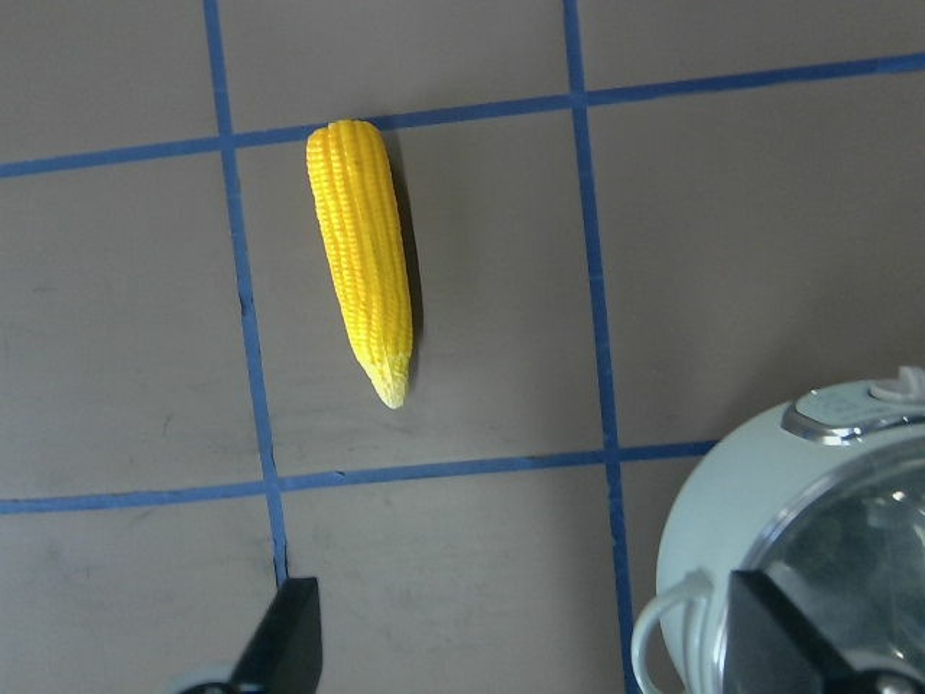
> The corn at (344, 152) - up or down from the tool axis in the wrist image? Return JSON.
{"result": "up"}
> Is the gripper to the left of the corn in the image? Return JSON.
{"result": false}
